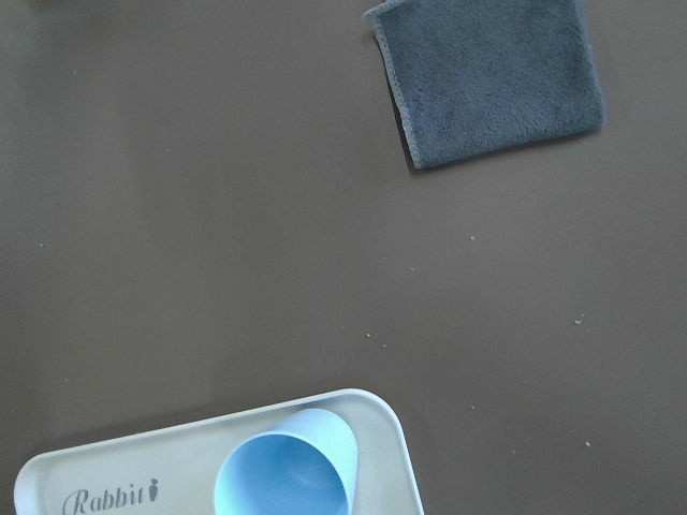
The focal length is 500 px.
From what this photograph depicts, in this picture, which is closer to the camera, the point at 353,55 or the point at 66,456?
the point at 353,55

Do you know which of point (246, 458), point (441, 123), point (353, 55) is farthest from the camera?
point (353, 55)

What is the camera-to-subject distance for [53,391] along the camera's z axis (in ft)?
1.276

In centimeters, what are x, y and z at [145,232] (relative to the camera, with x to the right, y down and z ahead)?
(-15.1, -1.8, 37.6)

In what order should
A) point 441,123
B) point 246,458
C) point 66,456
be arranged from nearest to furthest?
point 246,458
point 441,123
point 66,456

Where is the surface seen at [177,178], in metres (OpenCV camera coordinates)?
(-0.125, -0.058, 0.372)

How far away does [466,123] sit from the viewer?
1.049ft

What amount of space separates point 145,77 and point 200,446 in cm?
28.0

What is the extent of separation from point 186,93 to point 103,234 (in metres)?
0.125

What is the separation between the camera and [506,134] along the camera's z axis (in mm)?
315

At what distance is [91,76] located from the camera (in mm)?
388

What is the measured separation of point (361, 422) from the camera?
340 mm

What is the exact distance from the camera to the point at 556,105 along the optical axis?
1.018ft

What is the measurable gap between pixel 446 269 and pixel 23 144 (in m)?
0.348

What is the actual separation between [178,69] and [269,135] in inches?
3.55

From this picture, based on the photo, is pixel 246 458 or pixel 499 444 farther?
pixel 499 444

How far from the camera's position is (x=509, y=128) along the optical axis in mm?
315

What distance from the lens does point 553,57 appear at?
31.1 centimetres

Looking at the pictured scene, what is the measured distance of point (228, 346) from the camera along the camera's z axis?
36.2 cm

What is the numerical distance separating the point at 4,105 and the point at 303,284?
29.1cm

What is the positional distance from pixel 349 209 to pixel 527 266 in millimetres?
124

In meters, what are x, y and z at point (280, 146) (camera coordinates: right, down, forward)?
(-0.046, -0.079, 0.356)
